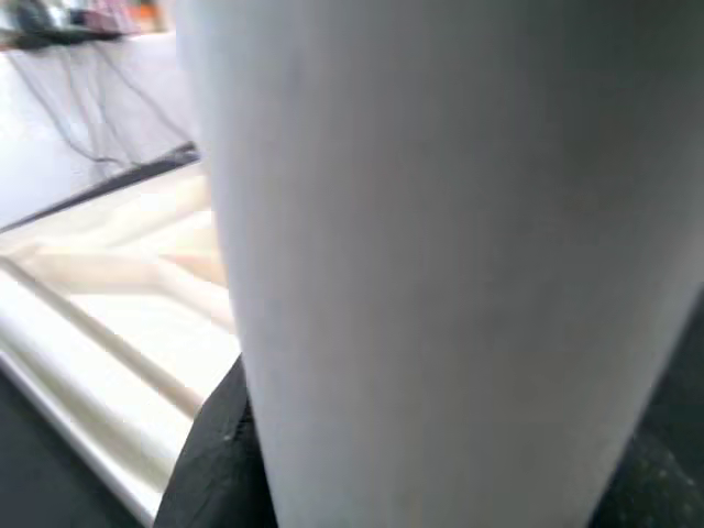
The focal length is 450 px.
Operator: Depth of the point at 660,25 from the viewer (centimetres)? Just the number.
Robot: 3.8
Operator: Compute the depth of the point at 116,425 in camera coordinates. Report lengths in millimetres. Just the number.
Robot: 212
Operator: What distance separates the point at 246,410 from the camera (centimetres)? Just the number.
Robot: 7.0
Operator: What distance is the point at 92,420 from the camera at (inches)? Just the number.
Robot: 8.5
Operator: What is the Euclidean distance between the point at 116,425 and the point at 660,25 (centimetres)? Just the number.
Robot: 24.4
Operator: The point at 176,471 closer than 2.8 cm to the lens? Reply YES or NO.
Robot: NO
